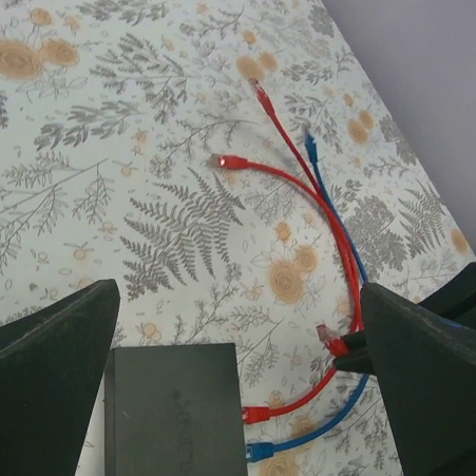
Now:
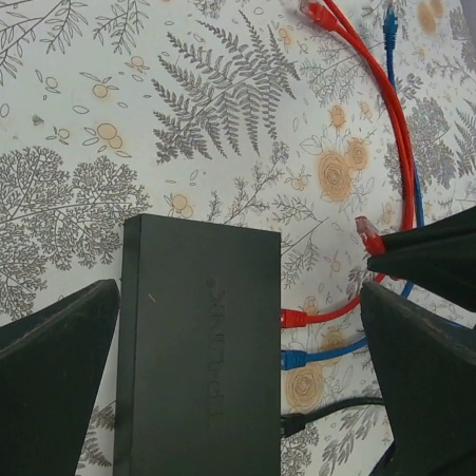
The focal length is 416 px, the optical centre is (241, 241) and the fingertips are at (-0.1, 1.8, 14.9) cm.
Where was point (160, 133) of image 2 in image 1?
[129, 277]
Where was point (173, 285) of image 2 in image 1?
[143, 401]
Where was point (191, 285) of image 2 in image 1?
[159, 399]
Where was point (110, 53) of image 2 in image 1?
[86, 224]
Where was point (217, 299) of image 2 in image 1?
[183, 407]
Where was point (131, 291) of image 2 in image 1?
[110, 411]
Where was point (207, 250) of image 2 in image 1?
[171, 368]
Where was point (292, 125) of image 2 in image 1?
[242, 247]
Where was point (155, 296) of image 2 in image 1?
[128, 412]
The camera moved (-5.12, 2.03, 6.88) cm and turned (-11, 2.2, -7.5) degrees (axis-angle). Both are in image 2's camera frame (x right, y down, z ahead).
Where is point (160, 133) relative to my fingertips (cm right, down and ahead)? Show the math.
Match in image 1: (129, 277)
Lens distortion: small
Without the rotation = (129, 277) rotated by (11, -2.2, 7.5) degrees = (113, 181)
Shift in y = 181 − 133 = 48 px
Pixels from centre = 181 − 241 = -60 px
Depth = (focal length × move down − pixels from centre × move ahead) ÷ shift = (416 × 2.03 − (-60) × 6.88) ÷ 48 = (844.48 − (-412.8)) ÷ 48 = 1257.28 ÷ 48 = 26.2 cm
Right of the camera = (x − centre x) × depth ÷ focal length = (160 − 241) × 26.2 ÷ 416 = -5.1 cm
Down from the camera = (y − centre y) × depth ÷ focal length = (133 − 241) × 26.2 ÷ 416 = -6.8 cm
From the fingertips = (right, down, depth) − fingertips = (-5.1, -6.8, 26.2) − (-0.1, 1.8, 14.9) = (-5.0, -8.6, 11.3) cm
Would closing now pinch that exact spot? no
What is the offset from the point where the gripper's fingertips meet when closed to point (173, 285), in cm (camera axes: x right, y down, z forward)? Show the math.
Match in image 1: (143, 401)
Lens distortion: small
Without the rotation = (143, 401) rotated by (11, -2.2, 7.5) degrees = (117, 302)
Shift in x = 117 − 173 = -56 px
Pixels from centre = 117 − 241 = -124 px
Depth = (focal length × move right − pixels from centre × move ahead) ÷ shift = (416 × (-5.12) − (-124) × 6.88) ÷ (-56) = (-2129.92 − (-853.12)) ÷ (-56) = -1276.8 ÷ (-56) = 22.8 cm
Right of the camera = (x − centre x) × depth ÷ focal length = (173 − 241) × 22.8 ÷ 416 = -3.7 cm
Down from the camera = (y − centre y) × depth ÷ focal length = (285 − 241) × 22.8 ÷ 416 = 2.4 cm
From the fingertips = (right, down, depth) − fingertips = (-3.7, 2.4, 22.8) − (-0.1, 1.8, 14.9) = (-3.6, 0.6, 7.9) cm
Would closing now pinch that exact spot? no
